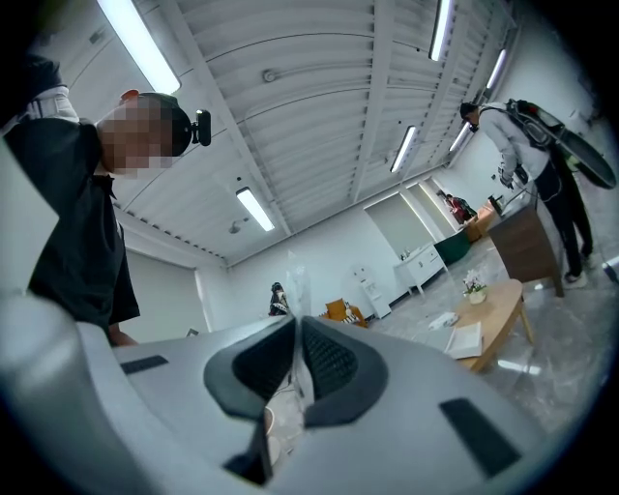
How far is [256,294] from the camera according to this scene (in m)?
3.560

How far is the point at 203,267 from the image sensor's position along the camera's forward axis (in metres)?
2.961

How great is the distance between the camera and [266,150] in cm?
179.8

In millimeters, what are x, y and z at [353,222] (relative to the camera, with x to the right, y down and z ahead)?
(1420, -647, 3907)

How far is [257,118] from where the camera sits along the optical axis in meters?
1.355

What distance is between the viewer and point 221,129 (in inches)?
49.83

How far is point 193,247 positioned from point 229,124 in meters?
2.585

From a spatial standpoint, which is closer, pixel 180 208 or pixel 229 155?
pixel 229 155

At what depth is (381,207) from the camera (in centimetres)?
404.9

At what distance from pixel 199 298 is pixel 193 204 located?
77.07 inches

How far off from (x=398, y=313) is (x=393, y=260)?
145.6cm

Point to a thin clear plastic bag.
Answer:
[293, 279]

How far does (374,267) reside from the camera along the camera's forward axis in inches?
135.81

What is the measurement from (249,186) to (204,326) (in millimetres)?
2804

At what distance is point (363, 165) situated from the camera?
2.675 m

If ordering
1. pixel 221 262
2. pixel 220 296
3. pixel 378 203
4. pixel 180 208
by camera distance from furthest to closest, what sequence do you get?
pixel 378 203, pixel 221 262, pixel 220 296, pixel 180 208

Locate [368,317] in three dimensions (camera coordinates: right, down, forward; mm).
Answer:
(1574, 1700, 3075)

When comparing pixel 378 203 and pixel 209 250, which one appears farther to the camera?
pixel 378 203
